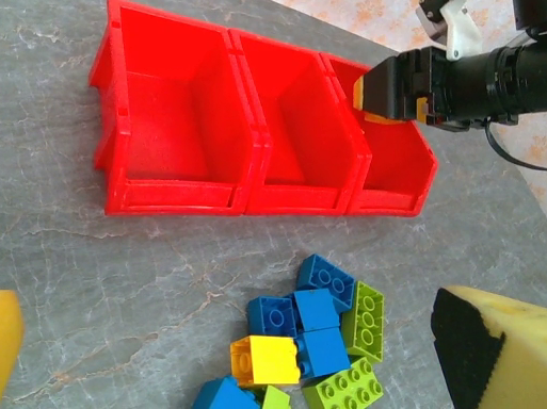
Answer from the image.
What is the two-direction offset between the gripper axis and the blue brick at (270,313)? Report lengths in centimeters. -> The sideways and vertical offset from the gripper's axis to the blue brick at (270,313) is 3.7 centimeters right and 18.6 centimeters down.
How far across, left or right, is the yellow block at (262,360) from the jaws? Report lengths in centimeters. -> 2.8 centimeters right, more or less.
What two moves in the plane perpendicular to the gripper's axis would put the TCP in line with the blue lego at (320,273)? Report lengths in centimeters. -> The alignment correction needed for the blue lego at (320,273) in the gripper frame is 8.7 centimeters right and 18.9 centimeters down.
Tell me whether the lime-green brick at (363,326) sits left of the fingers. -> No
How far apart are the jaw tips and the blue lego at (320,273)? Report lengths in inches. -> Approximately 12.1 inches.
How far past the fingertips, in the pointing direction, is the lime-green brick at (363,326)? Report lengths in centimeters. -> 20.1 centimeters from the fingertips.
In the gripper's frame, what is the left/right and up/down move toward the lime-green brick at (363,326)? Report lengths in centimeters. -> It's 12.5 centimeters right and 22.9 centimeters down in the gripper's frame.
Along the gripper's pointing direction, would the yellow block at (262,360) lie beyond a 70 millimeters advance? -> Yes
